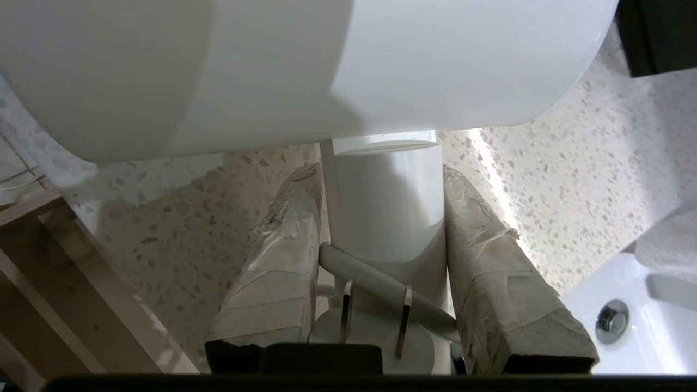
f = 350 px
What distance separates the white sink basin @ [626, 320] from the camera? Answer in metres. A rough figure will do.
0.47
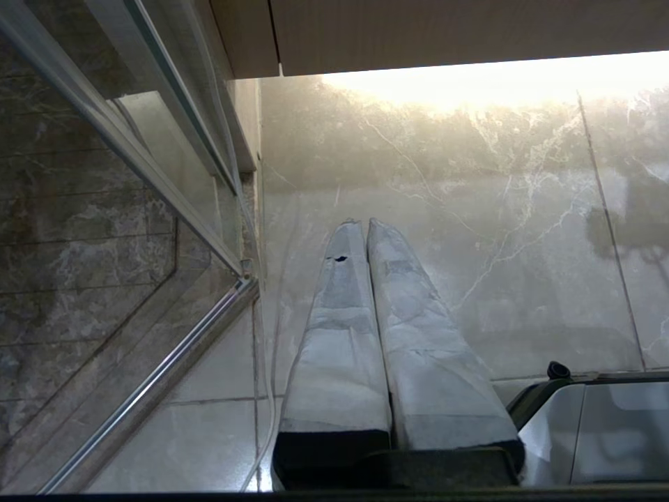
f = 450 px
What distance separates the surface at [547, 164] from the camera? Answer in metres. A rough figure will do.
0.75
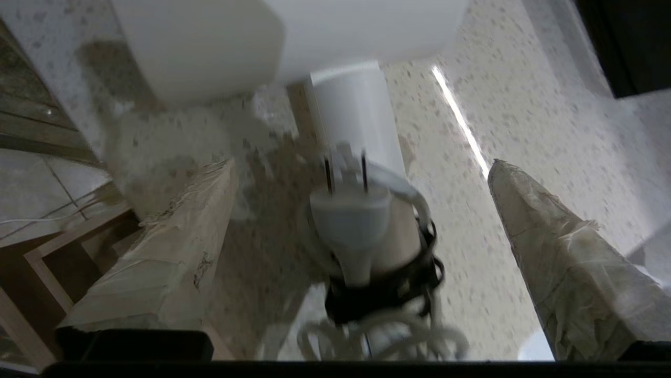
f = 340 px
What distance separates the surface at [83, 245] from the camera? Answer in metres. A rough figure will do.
0.63
